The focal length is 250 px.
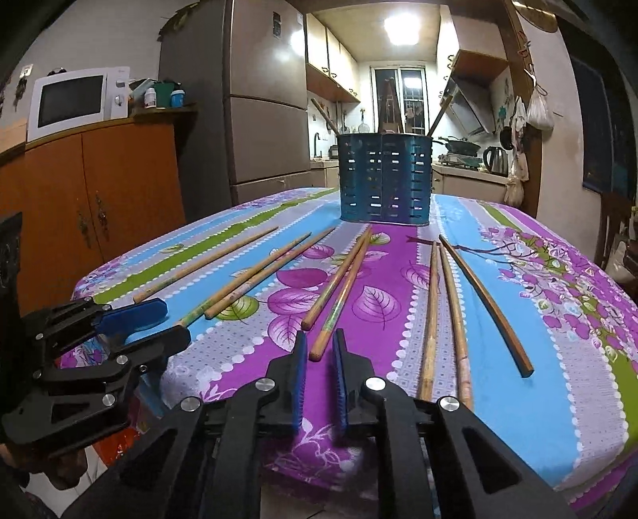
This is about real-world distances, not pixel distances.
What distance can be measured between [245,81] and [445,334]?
1034 millimetres

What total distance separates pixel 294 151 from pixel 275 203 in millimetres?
685

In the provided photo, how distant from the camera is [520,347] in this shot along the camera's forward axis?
106 mm

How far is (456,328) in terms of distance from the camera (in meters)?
0.136

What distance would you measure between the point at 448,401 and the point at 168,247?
15.83 inches

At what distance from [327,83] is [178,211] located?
83.71 inches

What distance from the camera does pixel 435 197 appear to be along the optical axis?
0.613 metres

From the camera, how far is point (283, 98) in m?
0.925

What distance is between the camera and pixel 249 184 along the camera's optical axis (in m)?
0.891

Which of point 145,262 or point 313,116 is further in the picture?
point 313,116

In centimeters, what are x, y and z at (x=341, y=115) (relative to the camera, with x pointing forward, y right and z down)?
(298.1, 33.6, -223.0)

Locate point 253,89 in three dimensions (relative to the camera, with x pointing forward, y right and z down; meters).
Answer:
(0.759, -0.258, -0.733)

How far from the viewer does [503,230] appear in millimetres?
314

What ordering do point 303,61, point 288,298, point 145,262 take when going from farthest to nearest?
point 303,61 → point 145,262 → point 288,298

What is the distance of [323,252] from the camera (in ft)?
0.891

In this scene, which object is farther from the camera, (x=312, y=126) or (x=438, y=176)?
(x=312, y=126)

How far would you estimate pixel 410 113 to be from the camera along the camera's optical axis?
276.5 centimetres

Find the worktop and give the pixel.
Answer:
(514, 391)

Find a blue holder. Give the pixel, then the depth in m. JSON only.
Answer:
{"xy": [384, 179], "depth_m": 0.341}
